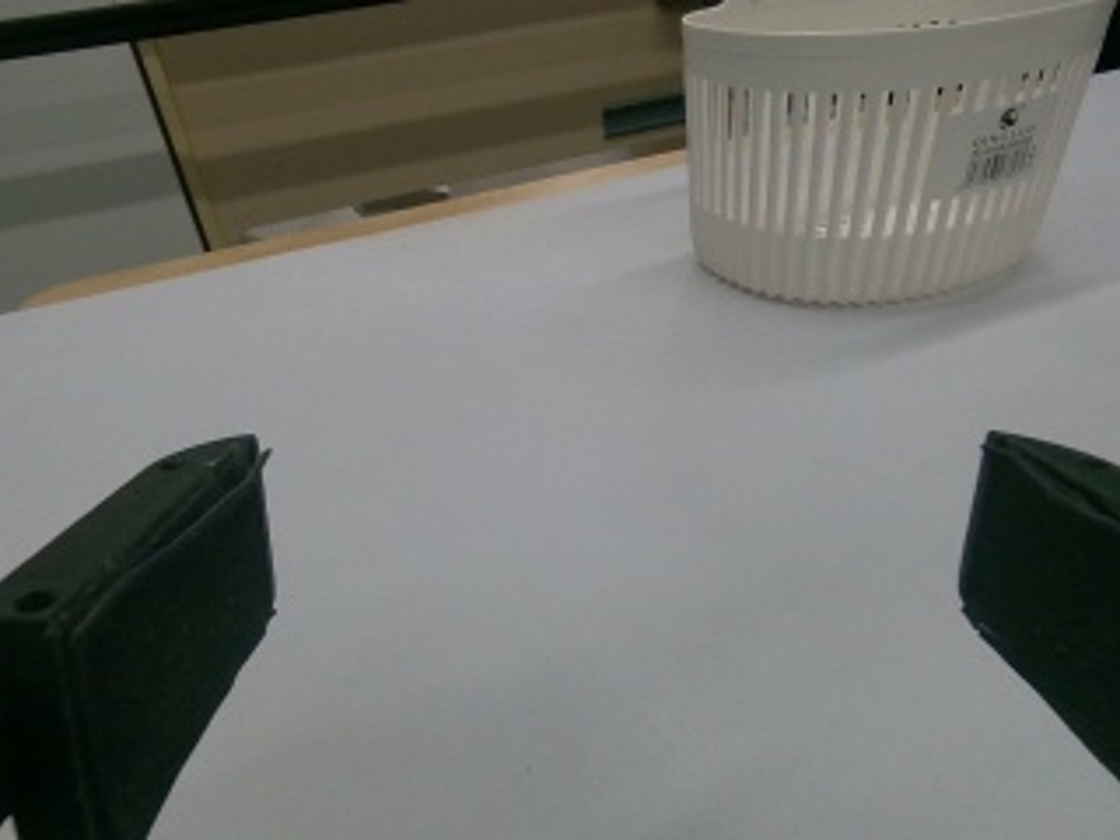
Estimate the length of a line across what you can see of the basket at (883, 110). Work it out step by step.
Real size: about 13.6 cm
Edges: (691, 152), (1062, 152)
Size in the image = 1062 - 691 = 371 px
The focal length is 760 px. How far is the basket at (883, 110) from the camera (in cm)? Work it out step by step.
Distance from the camera = focal length * real size / size in the image = 760 * 13.6 / 371 = 27.9 cm
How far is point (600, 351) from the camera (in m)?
0.29
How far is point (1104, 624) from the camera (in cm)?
7.4
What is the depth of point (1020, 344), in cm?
26.8
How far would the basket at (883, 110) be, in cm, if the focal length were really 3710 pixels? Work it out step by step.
Distance from the camera = focal length * real size / size in the image = 3710 * 13.6 / 371 = 136.0 cm
